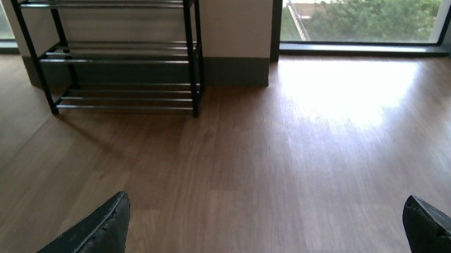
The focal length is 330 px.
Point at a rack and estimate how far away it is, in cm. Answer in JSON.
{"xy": [178, 97], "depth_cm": 120.1}
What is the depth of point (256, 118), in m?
1.078
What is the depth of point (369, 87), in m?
1.285
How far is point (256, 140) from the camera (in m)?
0.978
